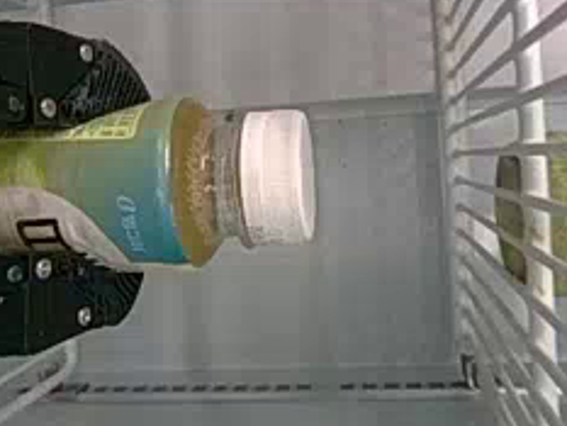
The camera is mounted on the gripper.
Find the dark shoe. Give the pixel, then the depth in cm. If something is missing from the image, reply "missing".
missing
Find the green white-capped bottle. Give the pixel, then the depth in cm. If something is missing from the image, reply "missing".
x=132, y=188, 14 centimetres
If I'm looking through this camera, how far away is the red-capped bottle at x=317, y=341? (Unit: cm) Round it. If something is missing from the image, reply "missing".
missing
